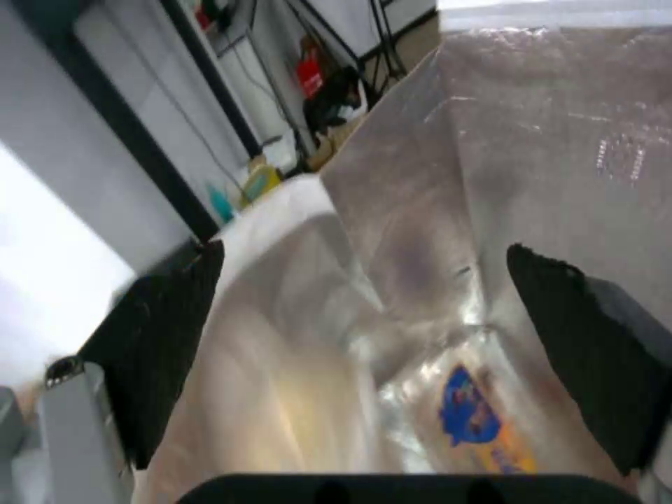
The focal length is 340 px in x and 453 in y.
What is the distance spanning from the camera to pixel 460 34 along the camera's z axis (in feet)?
0.706

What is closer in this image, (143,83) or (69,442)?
(69,442)

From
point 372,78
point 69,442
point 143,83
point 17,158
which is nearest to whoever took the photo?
point 69,442

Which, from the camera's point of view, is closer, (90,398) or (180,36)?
(90,398)

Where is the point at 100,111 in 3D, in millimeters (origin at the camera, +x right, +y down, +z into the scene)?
(-460, -200, 651)

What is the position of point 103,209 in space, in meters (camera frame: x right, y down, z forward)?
(-0.486, -0.062, 0.697)

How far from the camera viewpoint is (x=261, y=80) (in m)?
1.713

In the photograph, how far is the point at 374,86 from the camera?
2417 millimetres

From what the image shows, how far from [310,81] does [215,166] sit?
1558 mm

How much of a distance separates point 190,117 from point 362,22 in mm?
1881

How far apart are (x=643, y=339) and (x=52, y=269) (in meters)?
0.888

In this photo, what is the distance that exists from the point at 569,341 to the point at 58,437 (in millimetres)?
120

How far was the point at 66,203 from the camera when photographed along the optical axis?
2.058ft

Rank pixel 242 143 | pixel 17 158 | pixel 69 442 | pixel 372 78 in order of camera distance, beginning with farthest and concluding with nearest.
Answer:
pixel 372 78
pixel 242 143
pixel 17 158
pixel 69 442

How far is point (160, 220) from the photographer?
83.5cm

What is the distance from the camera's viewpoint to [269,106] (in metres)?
1.778

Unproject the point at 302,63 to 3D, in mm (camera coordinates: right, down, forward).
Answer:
(-275, -1048, 2546)

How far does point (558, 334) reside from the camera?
0.099 meters

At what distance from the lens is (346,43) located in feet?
8.603

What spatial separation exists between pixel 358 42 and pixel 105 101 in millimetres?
2291

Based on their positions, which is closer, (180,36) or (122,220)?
(122,220)

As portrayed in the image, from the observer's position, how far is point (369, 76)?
8.370 feet

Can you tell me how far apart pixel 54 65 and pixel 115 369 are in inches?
32.89
